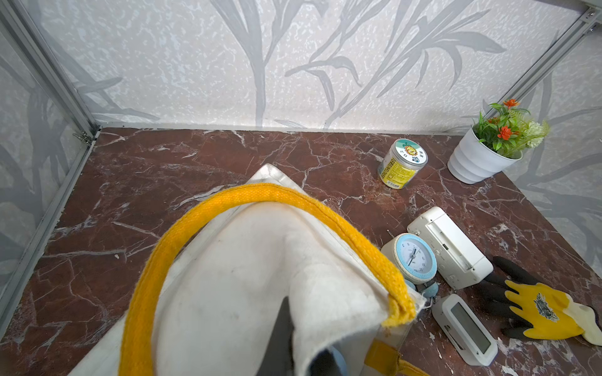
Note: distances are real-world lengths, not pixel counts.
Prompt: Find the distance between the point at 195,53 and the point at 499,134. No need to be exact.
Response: 703 mm

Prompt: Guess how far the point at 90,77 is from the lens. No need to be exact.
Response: 424 mm

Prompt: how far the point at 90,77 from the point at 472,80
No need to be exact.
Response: 973 mm

